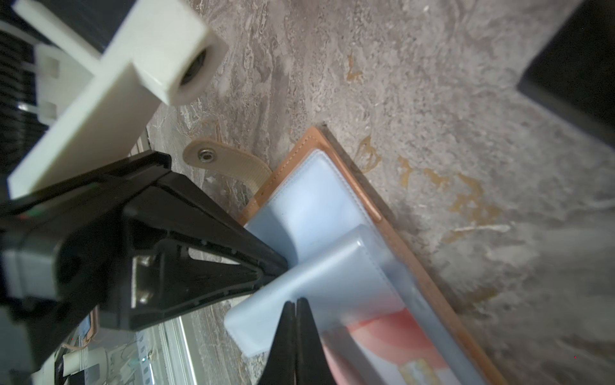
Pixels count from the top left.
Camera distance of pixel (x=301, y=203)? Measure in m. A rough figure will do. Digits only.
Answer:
0.12
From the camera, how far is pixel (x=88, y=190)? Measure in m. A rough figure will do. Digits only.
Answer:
0.08
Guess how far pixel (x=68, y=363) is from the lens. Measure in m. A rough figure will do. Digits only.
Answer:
0.52
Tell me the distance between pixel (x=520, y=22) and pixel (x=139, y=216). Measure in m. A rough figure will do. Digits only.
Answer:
0.15
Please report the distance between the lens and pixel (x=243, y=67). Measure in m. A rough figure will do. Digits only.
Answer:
0.16
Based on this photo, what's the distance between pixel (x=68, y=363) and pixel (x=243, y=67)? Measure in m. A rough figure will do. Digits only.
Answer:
0.79
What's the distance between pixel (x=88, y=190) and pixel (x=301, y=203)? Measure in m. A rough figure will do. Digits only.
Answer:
0.09
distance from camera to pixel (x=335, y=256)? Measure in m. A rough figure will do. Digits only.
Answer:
0.09
